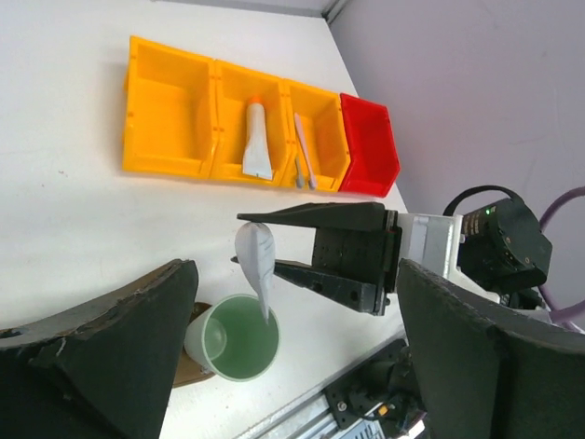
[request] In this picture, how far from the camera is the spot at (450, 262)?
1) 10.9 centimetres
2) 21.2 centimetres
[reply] 2) 21.2 centimetres
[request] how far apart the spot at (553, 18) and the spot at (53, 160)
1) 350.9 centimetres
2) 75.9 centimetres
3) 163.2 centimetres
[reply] 2) 75.9 centimetres
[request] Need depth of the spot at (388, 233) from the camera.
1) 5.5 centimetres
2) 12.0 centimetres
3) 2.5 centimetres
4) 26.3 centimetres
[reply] 4) 26.3 centimetres
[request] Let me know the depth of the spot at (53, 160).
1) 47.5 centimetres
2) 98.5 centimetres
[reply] 1) 47.5 centimetres
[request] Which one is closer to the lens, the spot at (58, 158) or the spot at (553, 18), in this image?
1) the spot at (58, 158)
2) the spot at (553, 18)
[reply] 1) the spot at (58, 158)
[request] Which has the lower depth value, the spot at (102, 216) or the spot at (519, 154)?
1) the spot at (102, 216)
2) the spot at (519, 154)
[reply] 1) the spot at (102, 216)
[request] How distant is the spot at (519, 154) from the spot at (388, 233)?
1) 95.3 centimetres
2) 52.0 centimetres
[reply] 2) 52.0 centimetres
